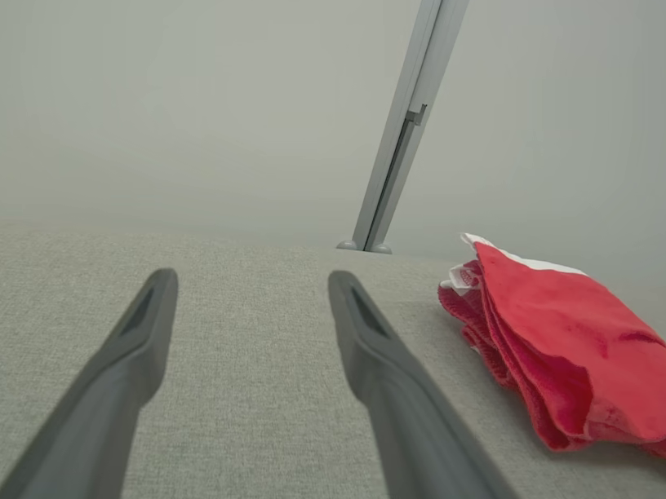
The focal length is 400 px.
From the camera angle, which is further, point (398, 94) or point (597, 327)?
point (398, 94)

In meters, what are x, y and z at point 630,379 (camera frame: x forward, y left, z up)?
(0.273, -0.184, -0.081)

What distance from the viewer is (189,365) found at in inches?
9.62

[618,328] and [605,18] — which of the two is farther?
[605,18]

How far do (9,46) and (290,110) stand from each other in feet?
1.453

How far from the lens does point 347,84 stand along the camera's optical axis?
654 mm

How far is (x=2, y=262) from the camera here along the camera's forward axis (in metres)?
0.299

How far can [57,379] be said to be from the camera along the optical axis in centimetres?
21.1

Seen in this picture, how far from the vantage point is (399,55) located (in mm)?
649

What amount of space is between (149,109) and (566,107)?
700 mm

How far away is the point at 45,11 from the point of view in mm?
515

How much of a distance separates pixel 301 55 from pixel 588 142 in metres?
0.536

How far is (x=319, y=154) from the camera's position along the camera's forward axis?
2.288 feet

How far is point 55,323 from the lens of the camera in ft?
0.816

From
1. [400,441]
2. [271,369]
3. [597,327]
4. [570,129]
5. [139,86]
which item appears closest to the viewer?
[400,441]

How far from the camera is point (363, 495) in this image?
8.01 inches

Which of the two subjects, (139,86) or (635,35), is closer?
(139,86)

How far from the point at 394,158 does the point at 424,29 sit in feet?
0.672

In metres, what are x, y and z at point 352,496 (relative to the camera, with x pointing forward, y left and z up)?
(0.201, -0.010, -0.124)

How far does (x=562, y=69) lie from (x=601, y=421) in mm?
653

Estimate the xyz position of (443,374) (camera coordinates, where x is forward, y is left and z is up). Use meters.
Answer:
(0.295, -0.077, -0.088)

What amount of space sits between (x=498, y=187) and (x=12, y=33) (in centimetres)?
85.1

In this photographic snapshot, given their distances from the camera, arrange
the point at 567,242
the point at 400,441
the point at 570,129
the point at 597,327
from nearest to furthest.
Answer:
the point at 400,441 < the point at 597,327 < the point at 570,129 < the point at 567,242
